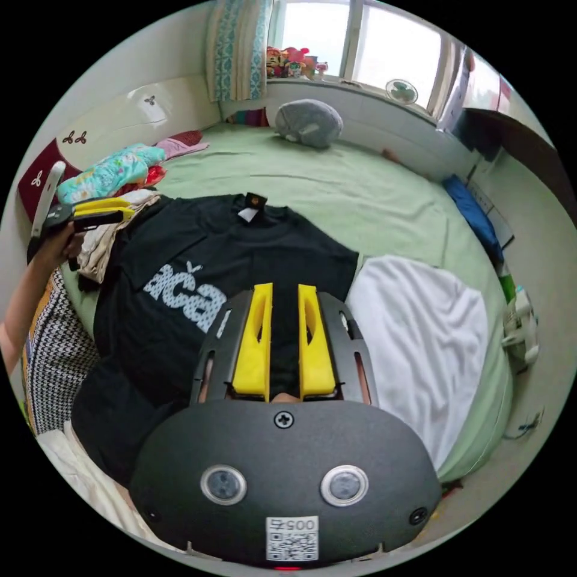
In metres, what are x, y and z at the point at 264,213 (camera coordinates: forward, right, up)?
(0.360, -0.058, 0.181)

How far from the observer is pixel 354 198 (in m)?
0.45

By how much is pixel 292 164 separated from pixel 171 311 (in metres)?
0.66

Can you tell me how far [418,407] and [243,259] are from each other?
359 millimetres

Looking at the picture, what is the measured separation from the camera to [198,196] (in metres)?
0.41

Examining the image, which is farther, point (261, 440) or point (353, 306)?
point (353, 306)

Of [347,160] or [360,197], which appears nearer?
[360,197]

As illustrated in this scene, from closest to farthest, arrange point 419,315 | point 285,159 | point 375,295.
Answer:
point 419,315 < point 375,295 < point 285,159

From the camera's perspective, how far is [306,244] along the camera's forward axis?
1.083ft

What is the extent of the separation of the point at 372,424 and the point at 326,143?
111.0cm

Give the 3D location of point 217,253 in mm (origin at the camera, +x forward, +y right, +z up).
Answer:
(314, -145, 78)

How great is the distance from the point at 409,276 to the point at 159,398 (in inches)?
17.23

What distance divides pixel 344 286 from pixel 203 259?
27.5cm

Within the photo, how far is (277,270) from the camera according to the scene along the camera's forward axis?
0.978 feet

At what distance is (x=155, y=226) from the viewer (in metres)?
0.32

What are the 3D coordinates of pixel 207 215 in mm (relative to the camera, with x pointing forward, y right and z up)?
(359, -203, 189)

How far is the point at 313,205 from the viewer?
401 millimetres

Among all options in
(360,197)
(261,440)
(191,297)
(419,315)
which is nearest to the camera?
(261,440)

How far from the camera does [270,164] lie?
0.54m

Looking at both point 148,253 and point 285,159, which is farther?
point 285,159

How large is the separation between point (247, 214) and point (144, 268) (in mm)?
264

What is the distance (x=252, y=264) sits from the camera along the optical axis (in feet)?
1.00

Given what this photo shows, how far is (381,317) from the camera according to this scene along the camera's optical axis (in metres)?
0.20
